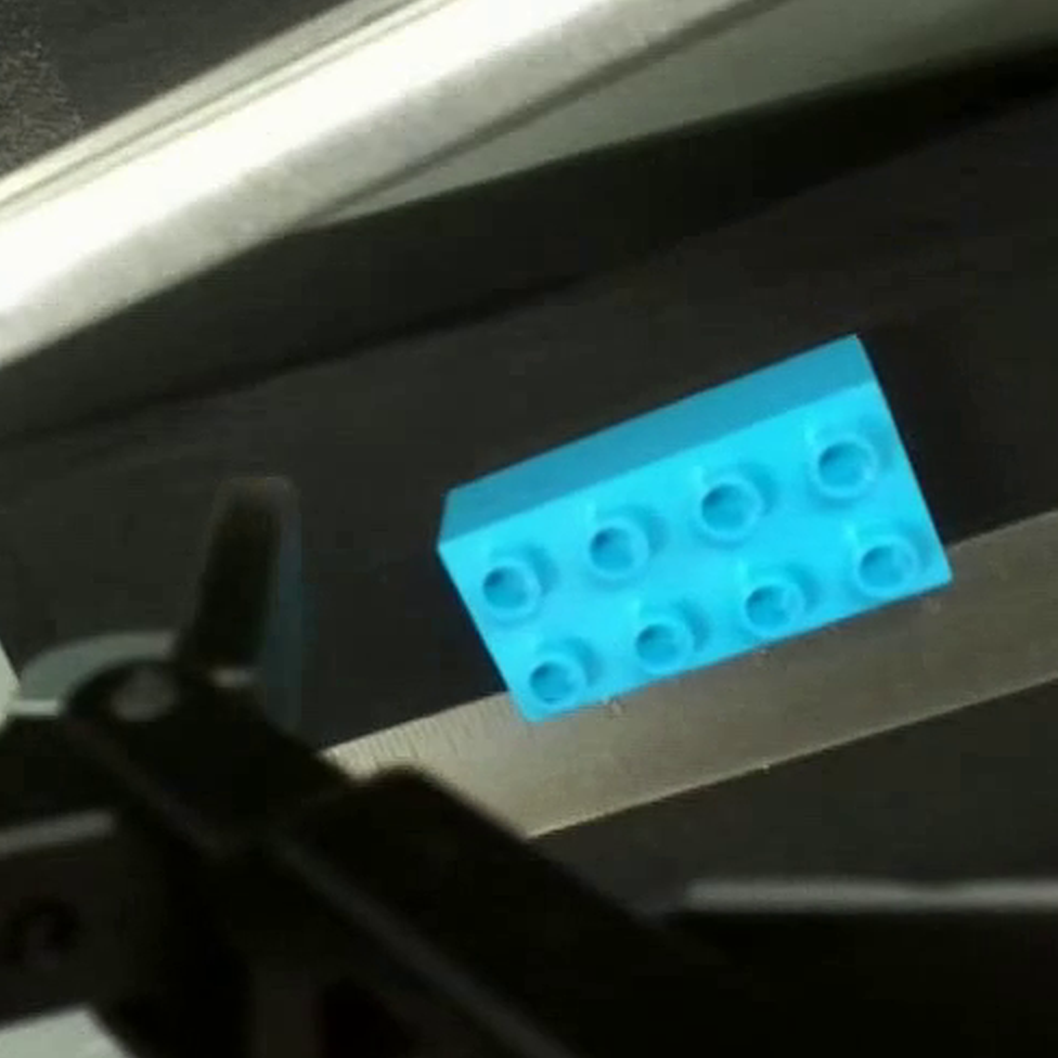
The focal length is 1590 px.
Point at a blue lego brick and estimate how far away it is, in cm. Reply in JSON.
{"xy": [714, 530], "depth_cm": 23.3}
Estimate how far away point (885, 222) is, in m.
0.243
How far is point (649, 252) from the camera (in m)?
0.248
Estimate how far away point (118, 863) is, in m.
0.113
